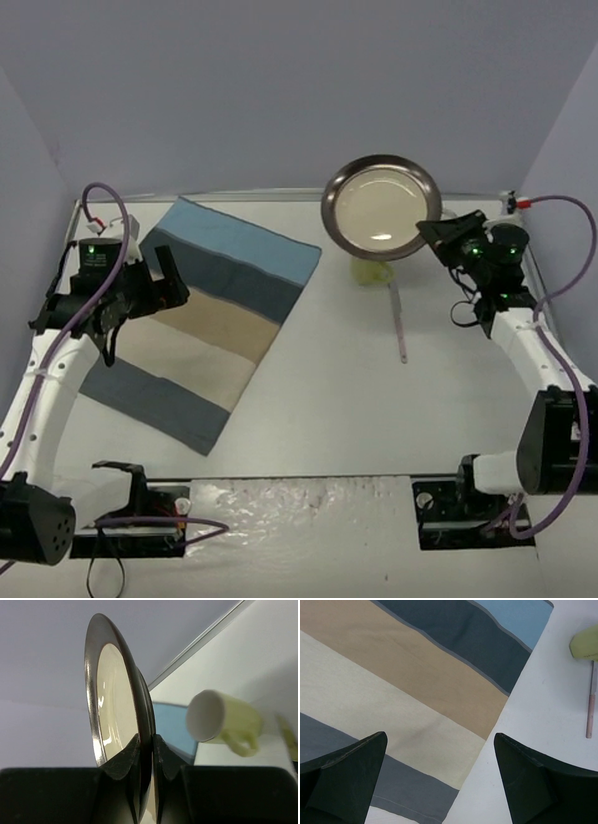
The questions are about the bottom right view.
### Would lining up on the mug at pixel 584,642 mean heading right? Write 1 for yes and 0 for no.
1

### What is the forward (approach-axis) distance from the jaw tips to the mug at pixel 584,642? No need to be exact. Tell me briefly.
Approximately 12 inches.

